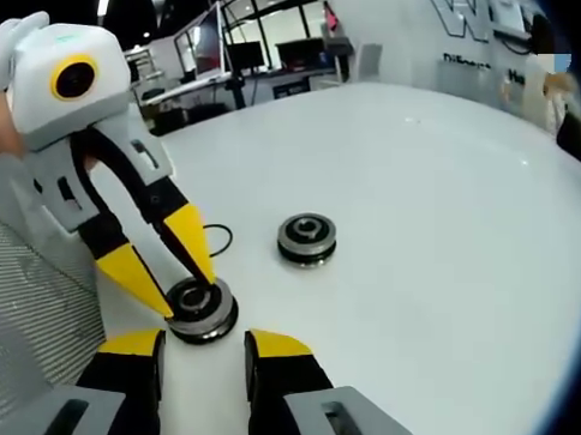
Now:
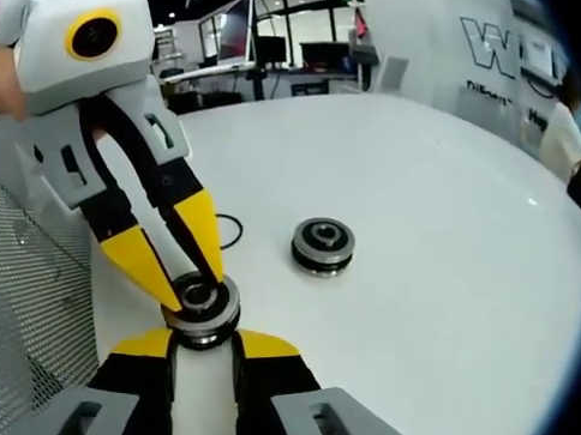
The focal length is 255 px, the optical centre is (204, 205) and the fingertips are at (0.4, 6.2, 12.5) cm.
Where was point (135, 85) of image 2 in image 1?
[118, 115]
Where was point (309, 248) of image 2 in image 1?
[292, 243]
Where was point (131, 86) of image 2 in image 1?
[115, 117]
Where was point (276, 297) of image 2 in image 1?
[268, 292]
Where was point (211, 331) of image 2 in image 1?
[207, 329]
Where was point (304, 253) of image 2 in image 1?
[288, 248]
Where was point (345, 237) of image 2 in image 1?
[326, 228]
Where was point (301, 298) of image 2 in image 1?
[291, 290]
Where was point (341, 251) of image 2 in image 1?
[323, 241]
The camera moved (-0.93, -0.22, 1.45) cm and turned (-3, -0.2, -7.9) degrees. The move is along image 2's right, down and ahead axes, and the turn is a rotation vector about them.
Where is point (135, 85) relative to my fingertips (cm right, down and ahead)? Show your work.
Match in image 1: (118, 115)
Lens distortion: too large to triangulate
Depth: about 13.9 cm
Right of the camera: about -4.3 cm
Down from the camera: about -7.3 cm
Offset = (right, down, depth) - fingertips = (-4.3, -7.3, 13.9) - (0.4, 6.2, 12.5) = (-4.7, -13.5, 1.4) cm
Between the fingers? no
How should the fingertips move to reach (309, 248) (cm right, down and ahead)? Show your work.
Match in image 1: (292, 243)
Lens distortion: too large to triangulate
Depth: about 14.4 cm
Right of the camera: about 6.3 cm
Down from the camera: about 2.7 cm
Offset = (right, down, depth) - fingertips = (6.3, 2.7, 14.4) - (0.4, 6.2, 12.5) = (5.9, -3.5, 1.9) cm
Between the fingers? no
